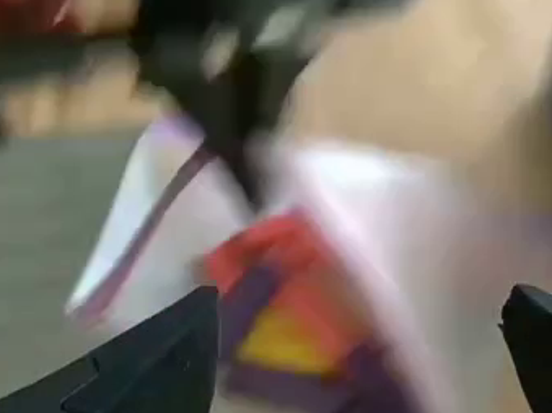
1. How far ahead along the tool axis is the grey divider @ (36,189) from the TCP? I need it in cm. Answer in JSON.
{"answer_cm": 29.3}
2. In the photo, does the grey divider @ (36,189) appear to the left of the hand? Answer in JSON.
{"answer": true}
